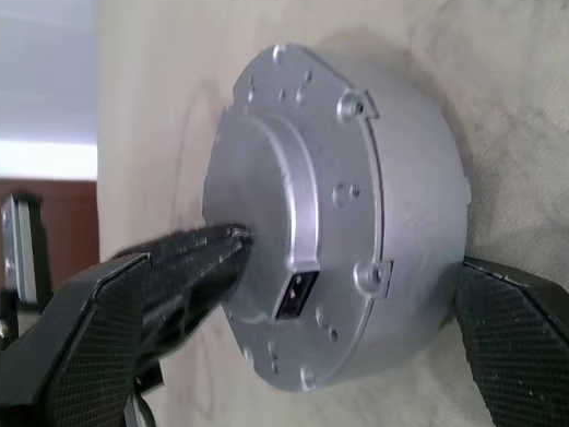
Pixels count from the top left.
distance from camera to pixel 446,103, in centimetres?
Around 11.1 cm.

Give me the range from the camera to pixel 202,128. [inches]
Around 10.1 in.

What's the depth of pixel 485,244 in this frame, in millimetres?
Around 104 mm.

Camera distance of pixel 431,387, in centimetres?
Around 11.1 cm.

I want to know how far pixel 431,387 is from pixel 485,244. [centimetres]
Around 3.9 cm.

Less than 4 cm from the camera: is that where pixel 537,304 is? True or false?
False.

